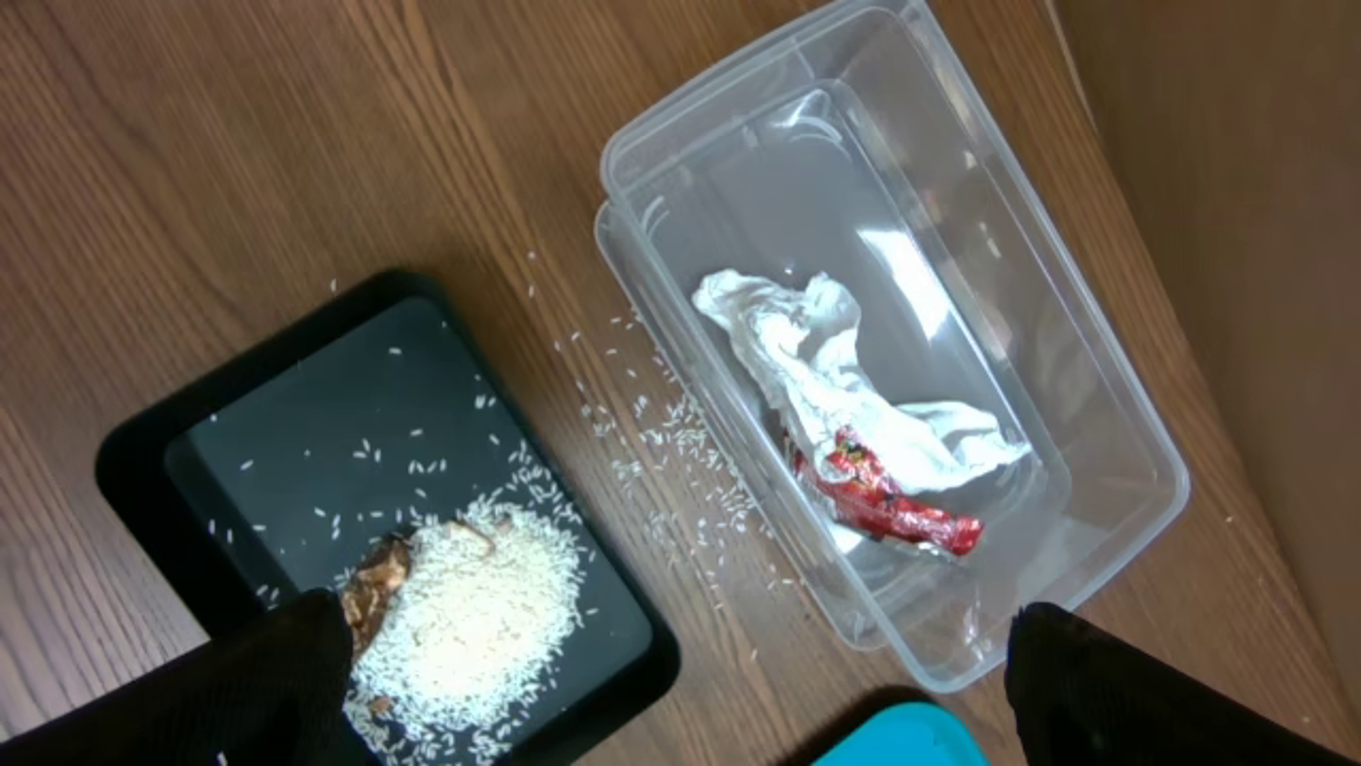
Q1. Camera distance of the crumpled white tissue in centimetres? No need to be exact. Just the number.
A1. 37

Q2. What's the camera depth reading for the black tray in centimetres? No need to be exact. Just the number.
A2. 37

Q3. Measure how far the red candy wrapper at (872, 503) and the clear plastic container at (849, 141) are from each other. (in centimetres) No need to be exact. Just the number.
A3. 23

